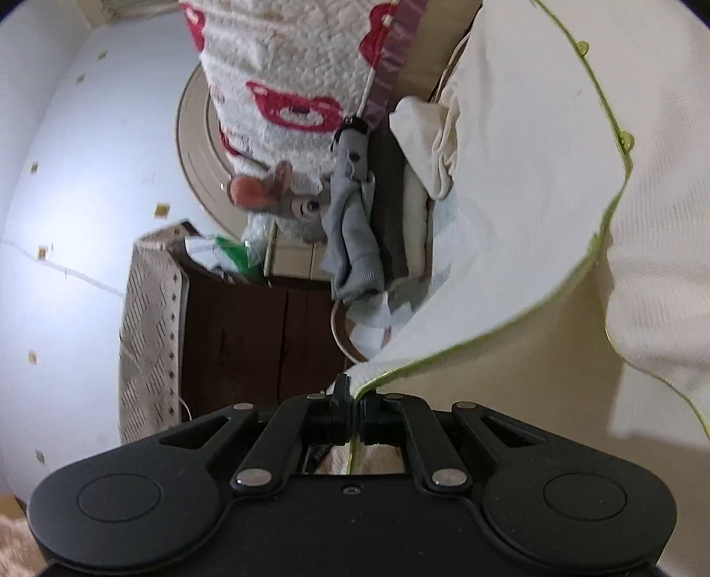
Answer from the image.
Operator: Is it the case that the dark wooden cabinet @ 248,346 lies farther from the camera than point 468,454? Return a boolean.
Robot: True
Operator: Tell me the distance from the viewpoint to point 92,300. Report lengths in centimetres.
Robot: 136.8
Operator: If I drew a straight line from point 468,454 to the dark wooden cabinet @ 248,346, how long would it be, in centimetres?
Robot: 94.1
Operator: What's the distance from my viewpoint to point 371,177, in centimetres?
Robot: 55.8
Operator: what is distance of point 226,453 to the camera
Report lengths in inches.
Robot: 2.7
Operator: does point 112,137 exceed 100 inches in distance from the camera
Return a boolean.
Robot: False
